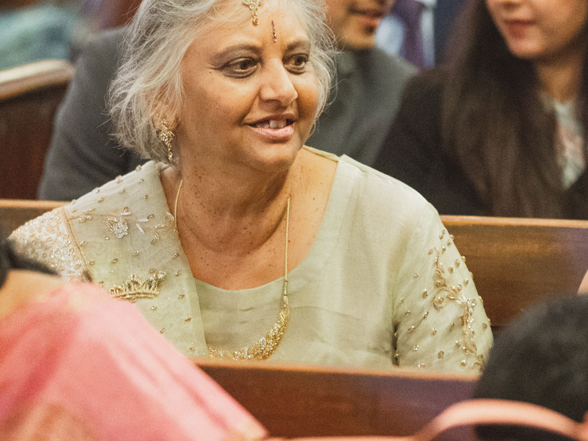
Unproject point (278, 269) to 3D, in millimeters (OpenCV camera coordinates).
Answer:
(-27, 89, 2398)

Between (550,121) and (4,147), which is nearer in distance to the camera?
(550,121)

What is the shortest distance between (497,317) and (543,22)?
2.74ft

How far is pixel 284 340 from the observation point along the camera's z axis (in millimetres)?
2361

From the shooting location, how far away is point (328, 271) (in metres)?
2.37

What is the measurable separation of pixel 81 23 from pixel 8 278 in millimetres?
3813

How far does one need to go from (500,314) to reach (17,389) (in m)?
1.19

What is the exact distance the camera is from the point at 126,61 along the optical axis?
8.21 feet

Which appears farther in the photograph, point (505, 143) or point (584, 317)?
point (505, 143)

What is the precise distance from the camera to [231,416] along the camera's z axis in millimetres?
1683

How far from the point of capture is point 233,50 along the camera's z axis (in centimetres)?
234

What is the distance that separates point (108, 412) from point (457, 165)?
1.54 m

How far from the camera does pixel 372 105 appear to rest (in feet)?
10.8

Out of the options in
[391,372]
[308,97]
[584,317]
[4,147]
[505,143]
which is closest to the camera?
[584,317]

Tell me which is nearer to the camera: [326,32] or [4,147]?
[326,32]

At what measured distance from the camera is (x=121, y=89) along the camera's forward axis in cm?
252

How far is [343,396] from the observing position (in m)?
1.90

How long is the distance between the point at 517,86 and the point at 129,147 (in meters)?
1.07

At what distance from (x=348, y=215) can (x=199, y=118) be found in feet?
1.06

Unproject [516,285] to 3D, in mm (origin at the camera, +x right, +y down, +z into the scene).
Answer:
(442, 130, 2602)

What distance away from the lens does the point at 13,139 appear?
3750 mm

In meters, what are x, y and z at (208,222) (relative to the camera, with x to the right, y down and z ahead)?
(-0.15, 0.00, 2.43)

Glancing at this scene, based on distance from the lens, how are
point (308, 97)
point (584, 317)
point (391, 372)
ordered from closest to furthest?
point (584, 317), point (391, 372), point (308, 97)
